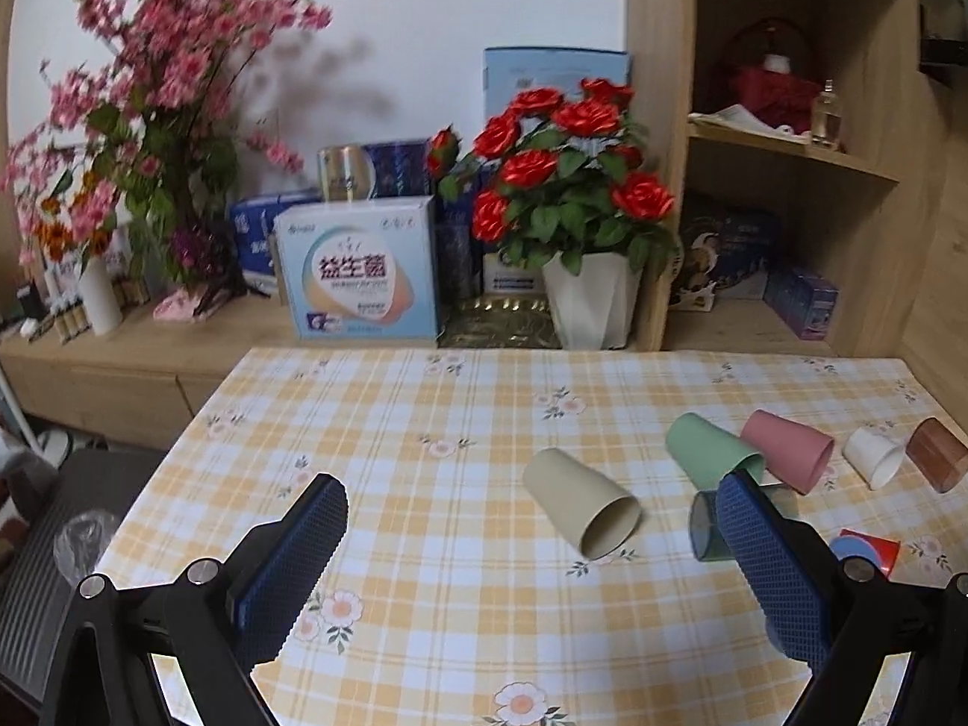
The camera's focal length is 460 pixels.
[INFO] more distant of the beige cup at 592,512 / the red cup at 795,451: red cup
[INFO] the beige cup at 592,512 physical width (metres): 0.063
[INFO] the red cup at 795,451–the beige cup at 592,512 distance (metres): 0.249
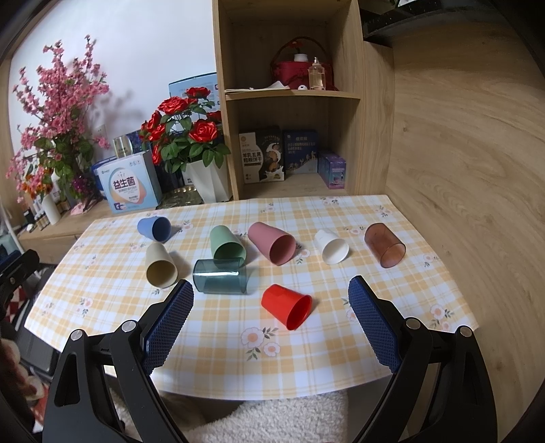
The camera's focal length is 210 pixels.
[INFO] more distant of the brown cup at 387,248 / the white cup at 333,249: white cup
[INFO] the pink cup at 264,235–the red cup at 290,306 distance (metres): 0.184
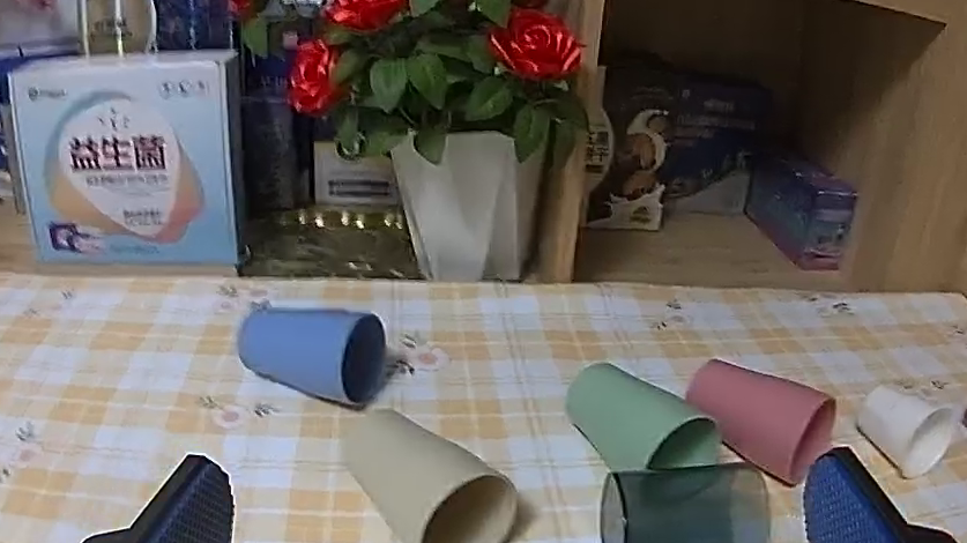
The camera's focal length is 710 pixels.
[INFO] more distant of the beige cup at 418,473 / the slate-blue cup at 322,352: slate-blue cup
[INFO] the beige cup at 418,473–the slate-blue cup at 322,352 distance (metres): 0.149
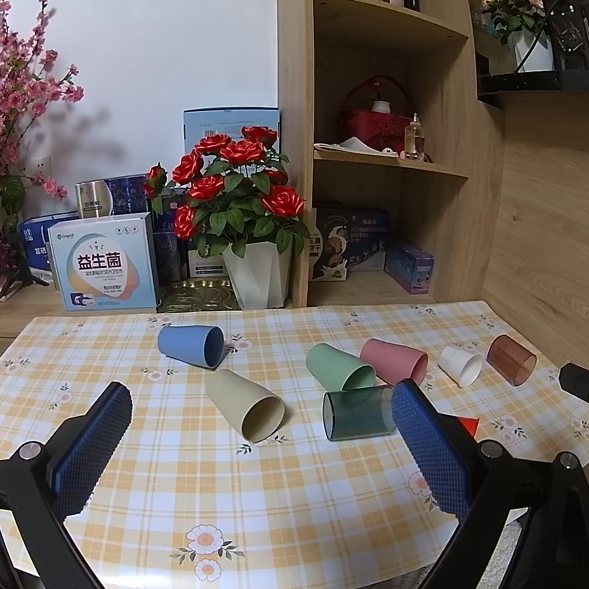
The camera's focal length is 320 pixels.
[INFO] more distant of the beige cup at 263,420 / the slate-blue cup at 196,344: slate-blue cup
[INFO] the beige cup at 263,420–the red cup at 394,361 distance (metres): 0.224
